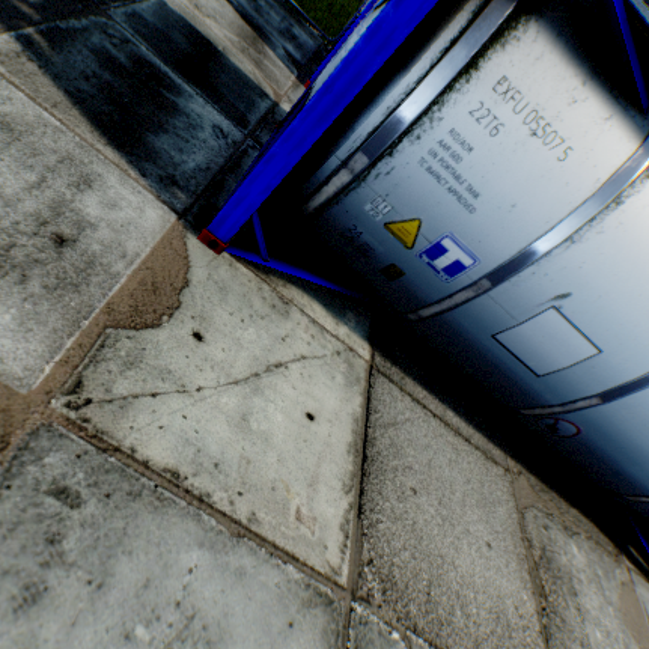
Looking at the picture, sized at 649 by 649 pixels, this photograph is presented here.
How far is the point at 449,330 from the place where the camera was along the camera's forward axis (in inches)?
166

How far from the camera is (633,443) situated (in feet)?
15.0

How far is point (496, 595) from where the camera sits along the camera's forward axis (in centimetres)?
388

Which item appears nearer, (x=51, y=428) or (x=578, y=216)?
(x=51, y=428)

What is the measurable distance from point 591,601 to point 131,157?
18.7ft

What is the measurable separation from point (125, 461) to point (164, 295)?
3.92ft

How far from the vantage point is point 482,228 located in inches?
136

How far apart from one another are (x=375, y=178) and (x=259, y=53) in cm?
518

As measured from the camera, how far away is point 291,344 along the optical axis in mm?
3827

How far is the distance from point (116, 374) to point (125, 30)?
4112mm

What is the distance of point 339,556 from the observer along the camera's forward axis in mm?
3011

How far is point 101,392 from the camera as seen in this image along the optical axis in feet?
8.10

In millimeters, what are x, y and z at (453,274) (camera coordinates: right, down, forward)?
(949, -374, 3727)

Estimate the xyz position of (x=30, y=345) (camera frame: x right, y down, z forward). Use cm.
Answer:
(-151, 11, 233)

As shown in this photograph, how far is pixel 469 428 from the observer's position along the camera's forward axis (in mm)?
5082

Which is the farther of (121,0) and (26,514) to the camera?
(121,0)

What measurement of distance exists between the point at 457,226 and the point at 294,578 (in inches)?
97.5

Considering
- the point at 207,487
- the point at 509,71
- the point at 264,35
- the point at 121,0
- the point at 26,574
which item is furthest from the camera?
the point at 264,35

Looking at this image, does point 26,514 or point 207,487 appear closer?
point 26,514

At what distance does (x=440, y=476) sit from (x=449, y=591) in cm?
92

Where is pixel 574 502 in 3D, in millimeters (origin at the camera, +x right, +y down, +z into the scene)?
(2777, 2001, 5822)

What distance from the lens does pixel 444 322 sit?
415cm

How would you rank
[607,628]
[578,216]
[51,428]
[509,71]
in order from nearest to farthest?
[51,428]
[509,71]
[578,216]
[607,628]
